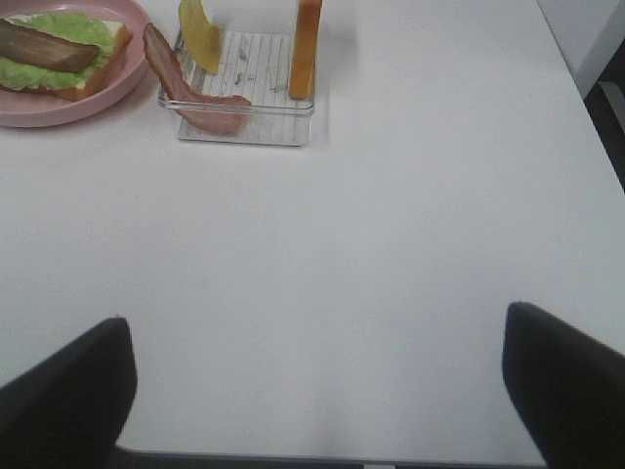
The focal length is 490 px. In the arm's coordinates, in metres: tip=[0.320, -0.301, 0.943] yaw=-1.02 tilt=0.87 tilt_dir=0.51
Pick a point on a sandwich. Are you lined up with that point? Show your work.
Sandwich: at (62, 54)
Spot straight below the gripper: (286, 431)
Gap right in the image ≈ -0.213 m
Gap up in the image ≈ 0.323 m
Image right, in the arm's axes = (cos(yaw), sin(yaw)) = (cos(-1.02), sin(-1.02)) = (0.523, -0.852)
Image up, in the arm's axes = (-sin(yaw), cos(yaw)) = (0.852, 0.523)
Move = gap right × image right + gap up × image up = -0.213 × (0.523, -0.852) + 0.323 × (0.852, 0.523) = (0.164, 0.350) m
Goal = tip + move = (0.320, -0.301) + (0.164, 0.350) = (0.484, 0.049) m
Distance to move = √(0.164² + 0.350²) = 0.387 m
Lined up (within 0.02 m)? 0.387 ≥ 0.02, so no
